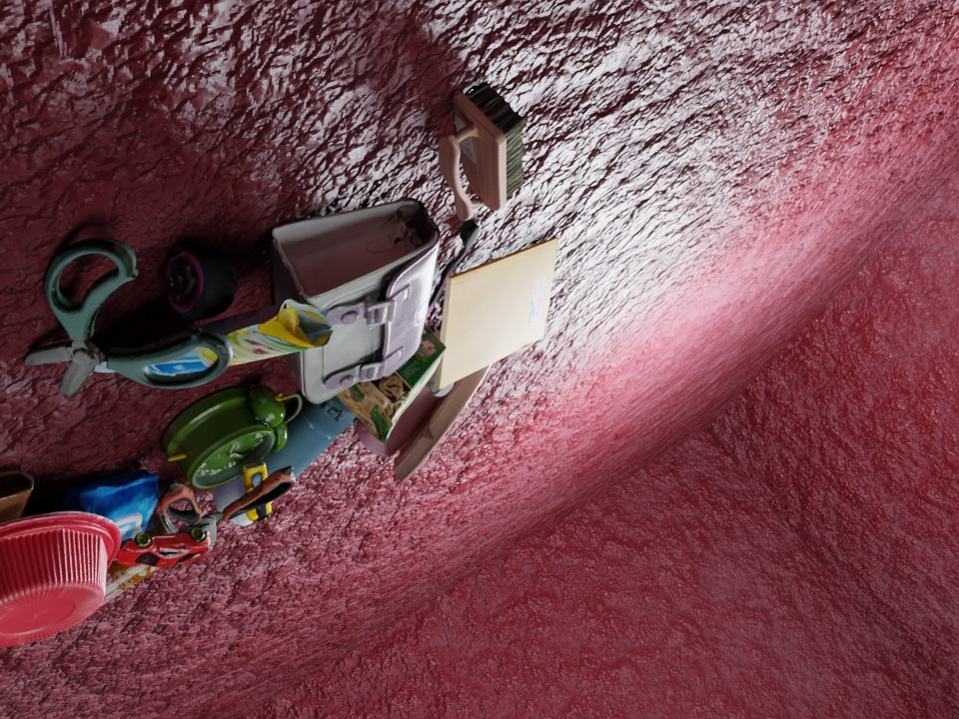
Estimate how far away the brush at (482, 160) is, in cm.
82.3
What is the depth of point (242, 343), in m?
0.743
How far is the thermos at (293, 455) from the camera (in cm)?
110.8
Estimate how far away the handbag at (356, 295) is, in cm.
85.6
